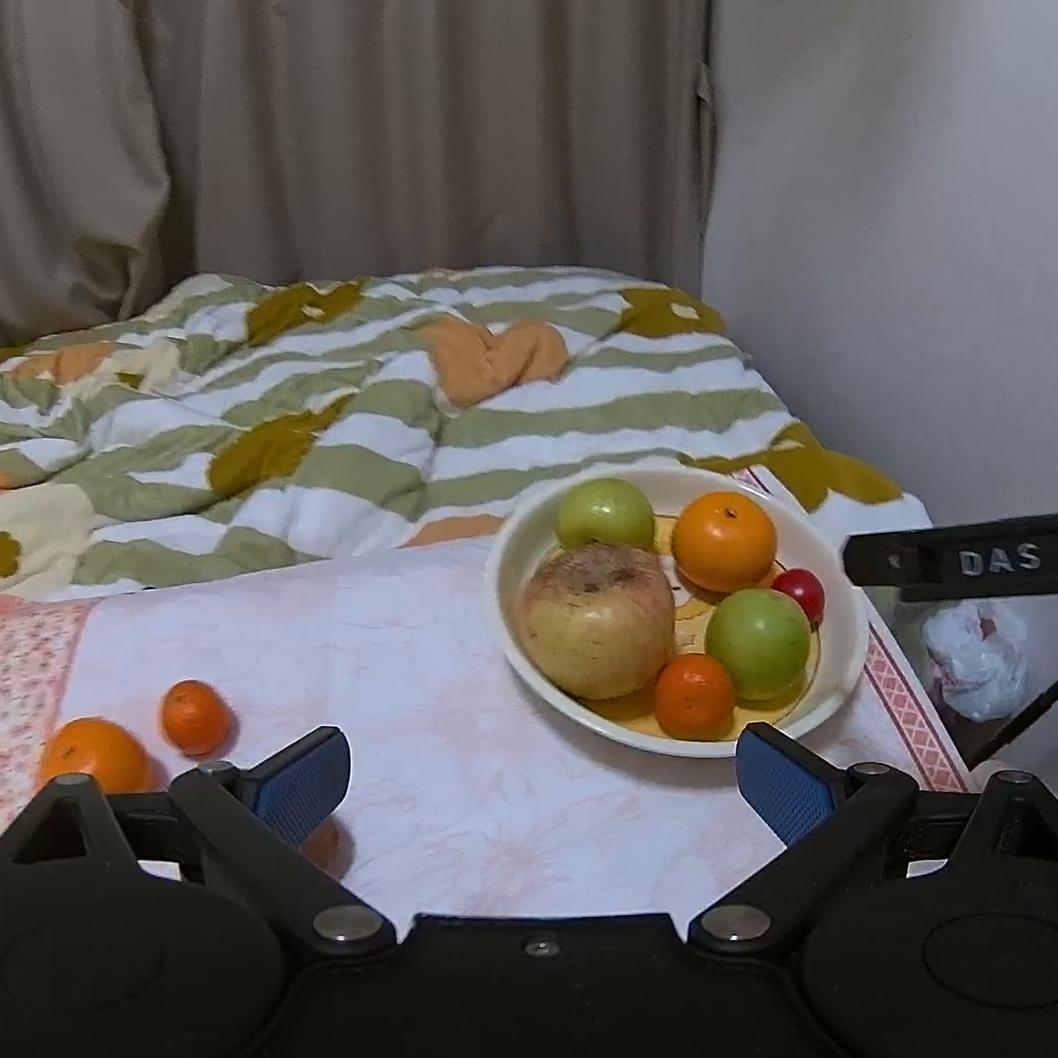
Q1. Please work out how wide the big orange at 722,537 is.
A1. 5.7 cm

Q2. Using depth, how far is the big orange at 722,537 from the cream oval bowl at 522,545?
A2. 10.7 cm

